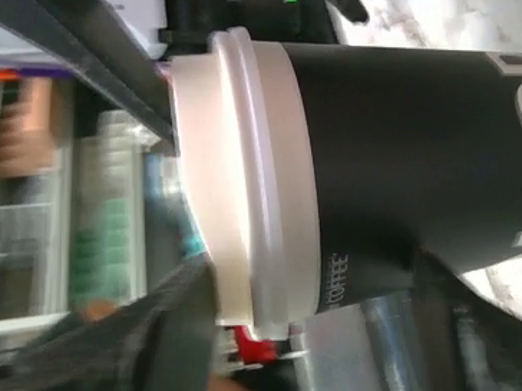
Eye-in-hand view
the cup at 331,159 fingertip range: 3.3 centimetres
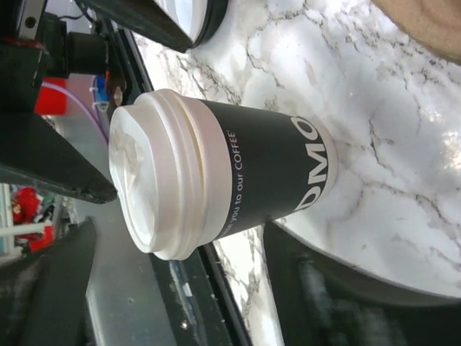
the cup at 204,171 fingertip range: 2.8 centimetres
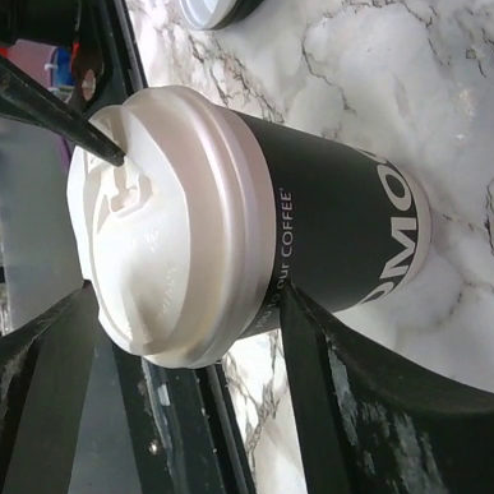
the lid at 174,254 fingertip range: 2.3 centimetres
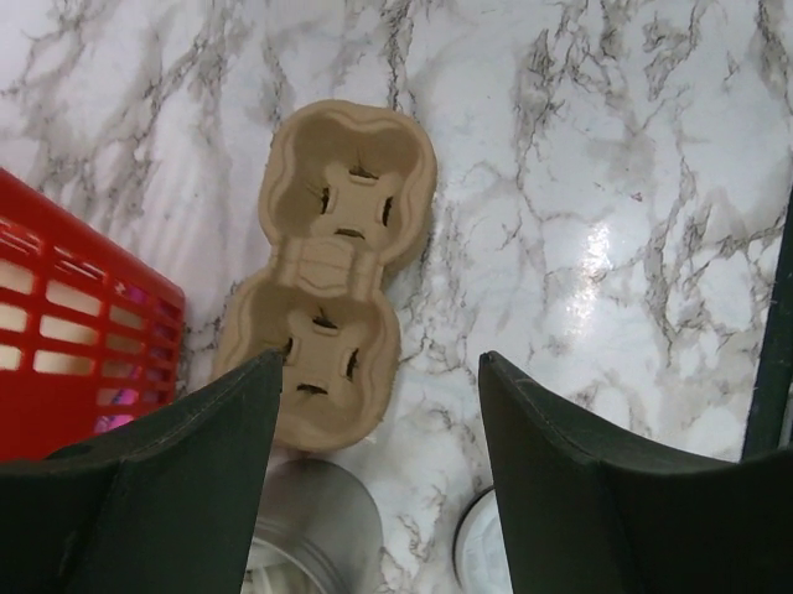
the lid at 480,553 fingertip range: 22.5 centimetres
